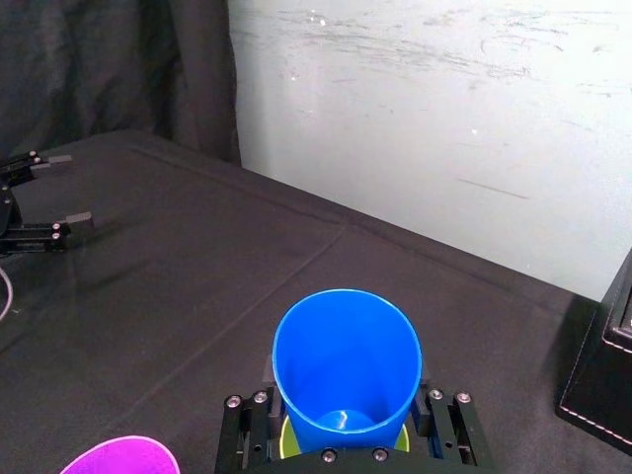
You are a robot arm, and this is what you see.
* **farther one between pixel [568, 151] and pixel [386, 63]:** Pixel [386, 63]
* **farther one between pixel [463, 237] and pixel [536, 128]:** Pixel [463, 237]
* **estimated depth of pixel [105, 115]:** 75.4 cm
